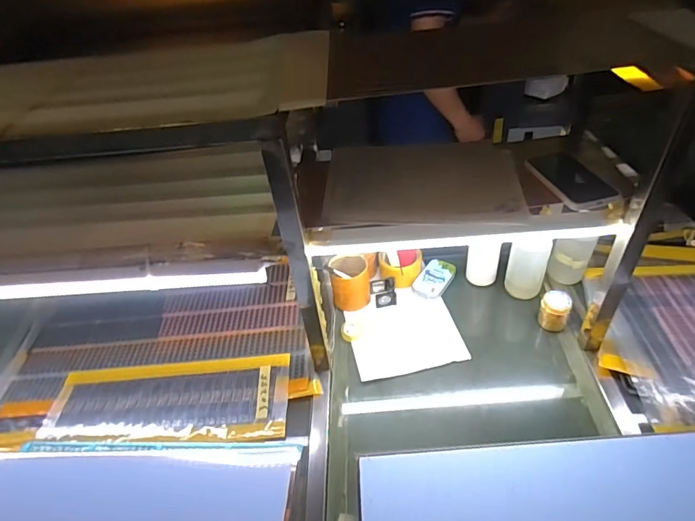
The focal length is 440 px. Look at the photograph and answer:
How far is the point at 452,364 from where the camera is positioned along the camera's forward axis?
2.681 ft

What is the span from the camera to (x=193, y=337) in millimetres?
906

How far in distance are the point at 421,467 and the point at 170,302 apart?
0.625 metres

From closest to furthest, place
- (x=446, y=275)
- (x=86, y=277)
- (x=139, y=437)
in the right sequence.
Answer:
(x=86, y=277), (x=139, y=437), (x=446, y=275)

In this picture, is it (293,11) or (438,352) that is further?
(293,11)

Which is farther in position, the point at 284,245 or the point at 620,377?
the point at 620,377

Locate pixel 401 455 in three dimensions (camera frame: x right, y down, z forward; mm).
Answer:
(87, 312, 696)

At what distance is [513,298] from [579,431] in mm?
303

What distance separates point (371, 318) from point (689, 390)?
1.858 ft

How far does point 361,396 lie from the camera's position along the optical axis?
0.790m

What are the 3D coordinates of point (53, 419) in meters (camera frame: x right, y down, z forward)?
(-0.524, 0.284, 0.791)

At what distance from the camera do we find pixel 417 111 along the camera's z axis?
1276 mm

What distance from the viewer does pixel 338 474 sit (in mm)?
683

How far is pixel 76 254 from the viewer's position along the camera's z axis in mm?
675

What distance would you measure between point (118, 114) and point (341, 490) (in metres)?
0.614

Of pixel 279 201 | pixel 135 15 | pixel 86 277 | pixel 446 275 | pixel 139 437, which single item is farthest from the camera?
pixel 135 15

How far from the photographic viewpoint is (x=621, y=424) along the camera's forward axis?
0.713 metres

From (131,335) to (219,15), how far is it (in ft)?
4.941

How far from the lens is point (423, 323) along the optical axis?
87.9cm

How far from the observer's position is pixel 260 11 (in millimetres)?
1880

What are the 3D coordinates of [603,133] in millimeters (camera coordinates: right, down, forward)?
(441, -218, 741)

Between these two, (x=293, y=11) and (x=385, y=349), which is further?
(x=293, y=11)

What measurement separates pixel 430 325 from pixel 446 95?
28.77 inches
